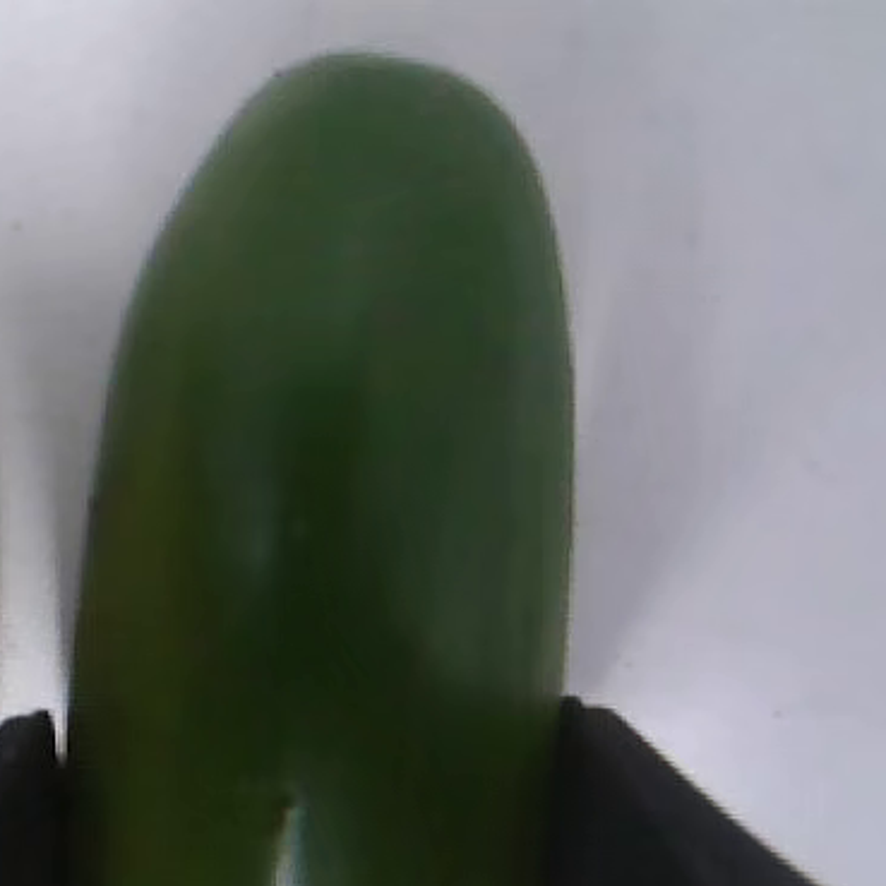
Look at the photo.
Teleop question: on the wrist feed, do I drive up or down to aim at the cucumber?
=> up
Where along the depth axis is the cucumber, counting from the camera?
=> about 3.6 in
